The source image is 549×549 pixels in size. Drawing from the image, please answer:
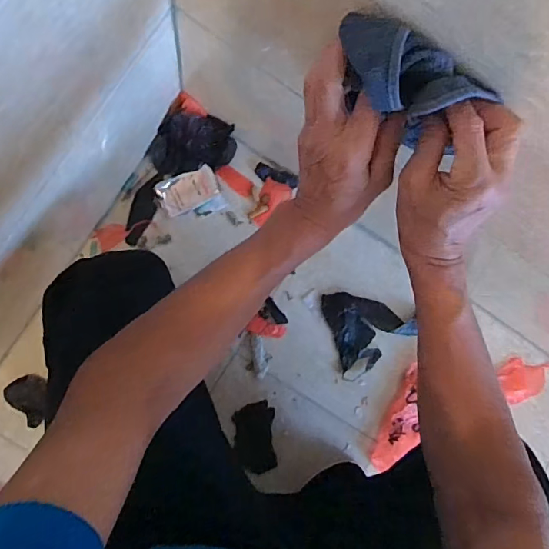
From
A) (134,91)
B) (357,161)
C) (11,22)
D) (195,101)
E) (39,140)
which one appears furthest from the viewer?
(195,101)

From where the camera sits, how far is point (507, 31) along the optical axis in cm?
29.2

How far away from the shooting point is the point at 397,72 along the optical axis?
31.5cm

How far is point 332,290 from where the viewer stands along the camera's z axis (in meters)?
0.799

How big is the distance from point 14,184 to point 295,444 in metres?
0.573

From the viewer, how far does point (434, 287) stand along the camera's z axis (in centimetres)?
37.4

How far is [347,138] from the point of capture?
0.363 m

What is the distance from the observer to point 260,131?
79.6cm

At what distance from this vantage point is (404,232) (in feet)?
1.236

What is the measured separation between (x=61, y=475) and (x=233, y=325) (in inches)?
6.10

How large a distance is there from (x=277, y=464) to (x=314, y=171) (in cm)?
55.2

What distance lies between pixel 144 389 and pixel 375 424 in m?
0.568

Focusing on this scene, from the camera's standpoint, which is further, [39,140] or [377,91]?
[39,140]

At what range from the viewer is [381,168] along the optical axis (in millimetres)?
386

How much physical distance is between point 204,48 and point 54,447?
0.616m

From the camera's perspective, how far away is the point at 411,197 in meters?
0.359

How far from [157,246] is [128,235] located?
0.047 metres

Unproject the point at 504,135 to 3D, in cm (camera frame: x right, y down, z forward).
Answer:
(16.4, -9.9, 33.8)

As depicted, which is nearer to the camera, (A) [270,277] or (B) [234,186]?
(A) [270,277]

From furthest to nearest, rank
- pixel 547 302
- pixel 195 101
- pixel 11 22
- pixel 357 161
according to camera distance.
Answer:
1. pixel 547 302
2. pixel 195 101
3. pixel 357 161
4. pixel 11 22

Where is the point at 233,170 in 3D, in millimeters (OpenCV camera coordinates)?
(-68, -172, 779)

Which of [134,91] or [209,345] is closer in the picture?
[209,345]

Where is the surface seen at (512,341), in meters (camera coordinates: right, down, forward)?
(0.417, 0.117, 0.829)
